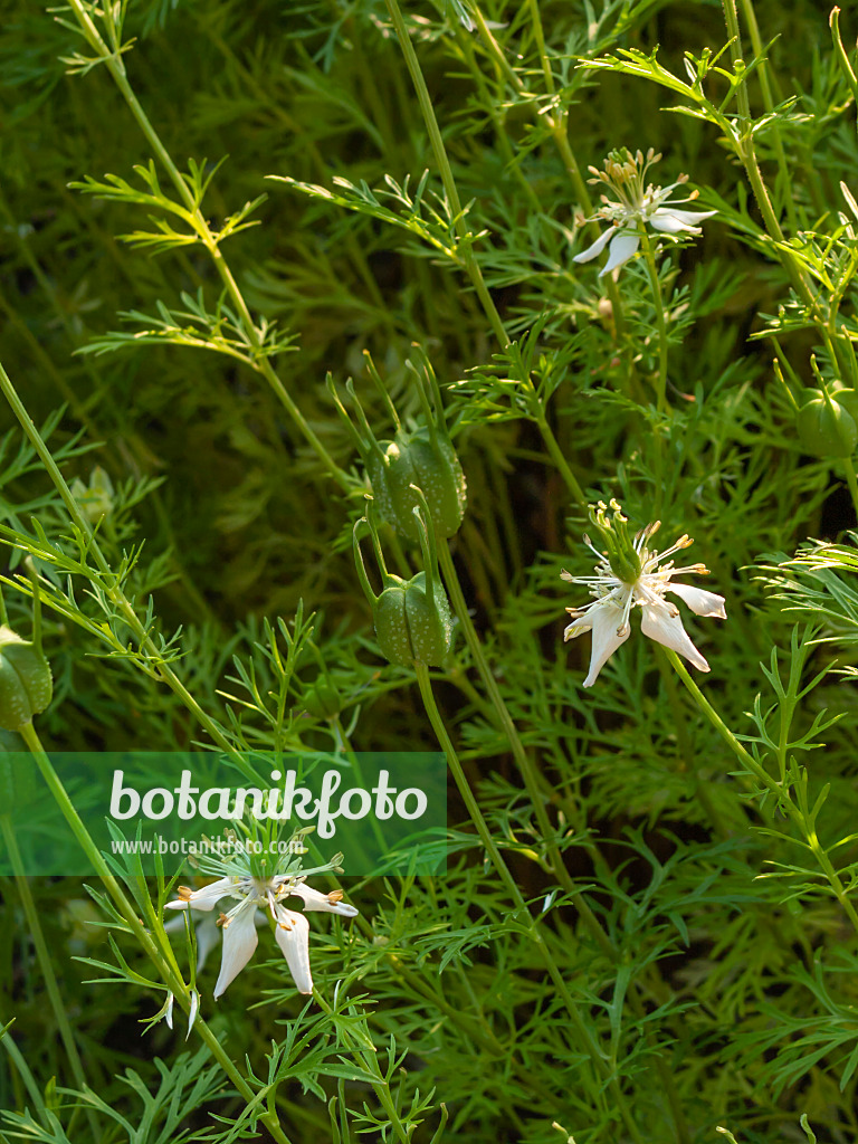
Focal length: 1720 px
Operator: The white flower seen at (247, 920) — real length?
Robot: 2.7 centimeters
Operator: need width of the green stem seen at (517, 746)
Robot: 0.2 centimeters
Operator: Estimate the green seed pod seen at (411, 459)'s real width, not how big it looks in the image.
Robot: 1.4 centimeters
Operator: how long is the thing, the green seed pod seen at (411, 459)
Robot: 2.9 centimeters
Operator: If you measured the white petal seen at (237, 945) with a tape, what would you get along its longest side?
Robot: 1.5 centimeters
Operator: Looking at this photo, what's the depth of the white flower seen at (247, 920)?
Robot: 25.0 centimeters
